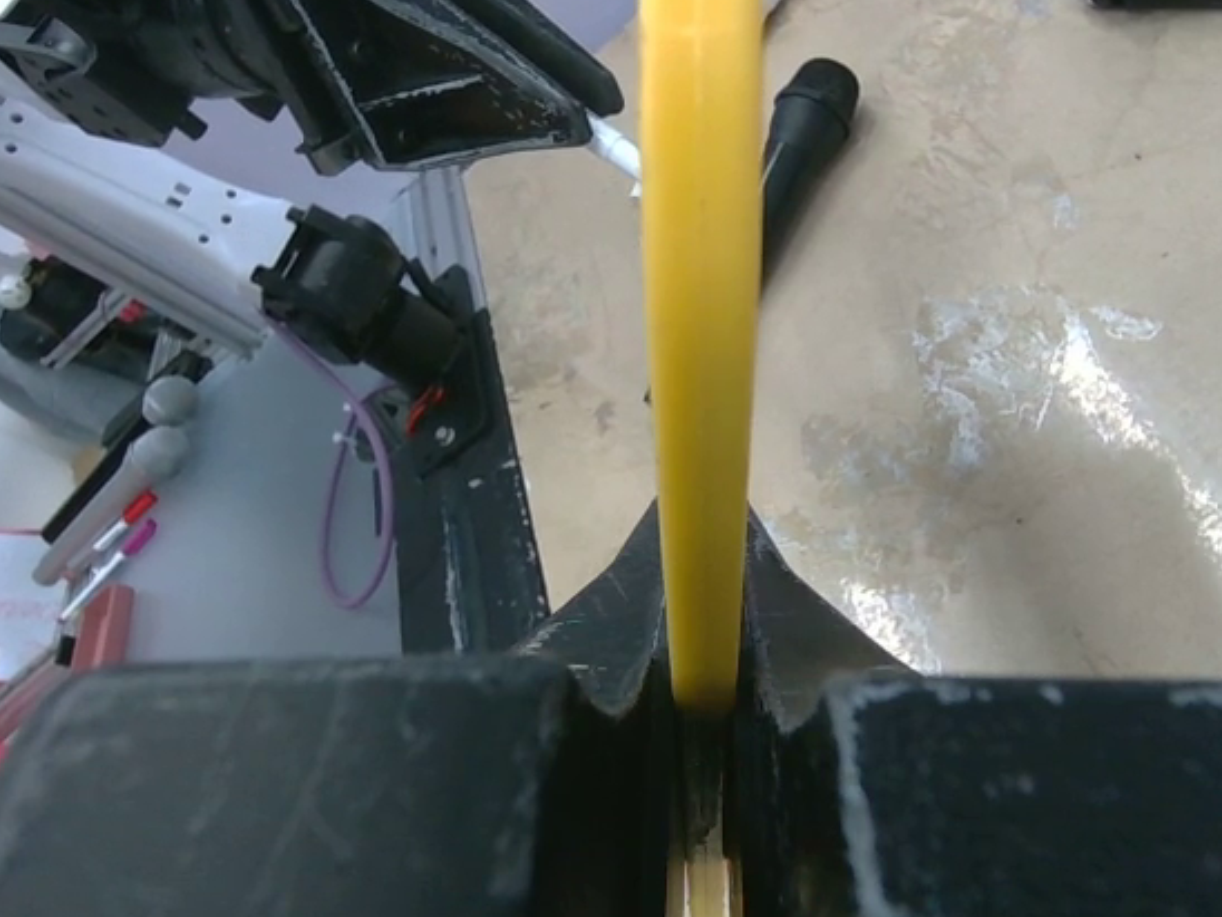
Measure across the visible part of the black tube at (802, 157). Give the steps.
Physical size ≈ 12.6 cm
Endpoints: (775, 266), (827, 61)
Size in the image = √((827 - 775)² + (266 - 61)²) = 211 px
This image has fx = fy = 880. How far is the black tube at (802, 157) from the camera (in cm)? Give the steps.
Distance from the camera = focal length × physical size / size in the image = 880 × 12.6 / 211 = 52.5 cm
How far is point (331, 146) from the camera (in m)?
0.286
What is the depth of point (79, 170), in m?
0.510
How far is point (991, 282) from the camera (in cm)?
42.9
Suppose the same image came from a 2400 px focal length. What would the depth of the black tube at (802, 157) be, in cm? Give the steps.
Distance from the camera = focal length × physical size / size in the image = 2400 × 12.6 / 211 = 143.3 cm
